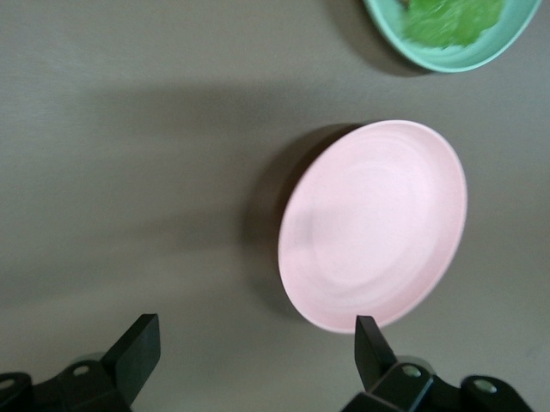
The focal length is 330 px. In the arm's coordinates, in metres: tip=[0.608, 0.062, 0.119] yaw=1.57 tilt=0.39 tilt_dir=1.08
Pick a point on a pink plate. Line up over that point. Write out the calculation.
Pink plate: pixel (375, 216)
Where the gripper would land: (213, 249)
Error right in the picture ≈ 0.154 m
Error up in the picture ≈ 0.010 m
Picture right, in the arm's axes = (cos(yaw), sin(yaw)) = (cos(1.57), sin(1.57)) = (0.001, 1.000)
Picture up, in the arm's axes = (-sin(yaw), cos(yaw)) = (-1.000, 0.001)
Move = error right · picture right + error up · picture up = 0.154 · (0.001, 1.000) + 0.010 · (-1.000, 0.001) = (-0.010, 0.154) m
Goal = tip + move = (0.608, 0.062) + (-0.010, 0.154) = (0.598, 0.216) m
Distance to move = √((-0.010)² + 0.154²) = 0.154 m
Lined up before the move (within 0.02 m)? 0.154 ≥ 0.02, so no
